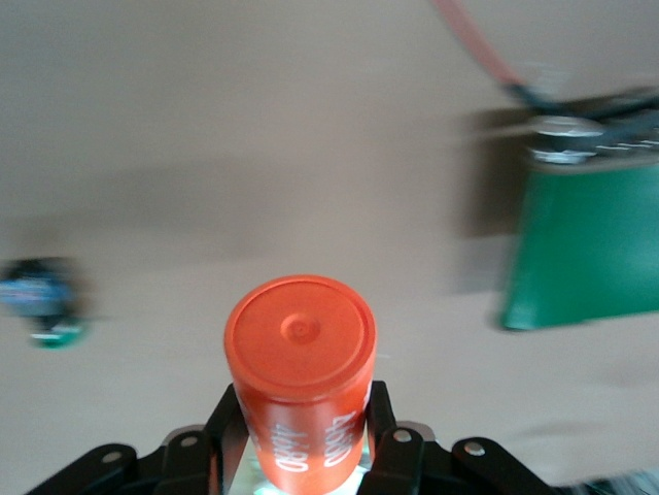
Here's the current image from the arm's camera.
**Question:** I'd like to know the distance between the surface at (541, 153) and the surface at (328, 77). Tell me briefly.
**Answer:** Just about 0.143 m.

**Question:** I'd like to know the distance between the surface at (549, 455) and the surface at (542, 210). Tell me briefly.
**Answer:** Just about 0.603 m.

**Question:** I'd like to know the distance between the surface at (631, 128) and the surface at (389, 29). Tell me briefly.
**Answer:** Just about 0.161 m.

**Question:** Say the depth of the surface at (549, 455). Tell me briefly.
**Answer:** It's 0.676 m away.

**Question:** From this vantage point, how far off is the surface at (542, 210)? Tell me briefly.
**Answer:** About 0.264 m from the camera.

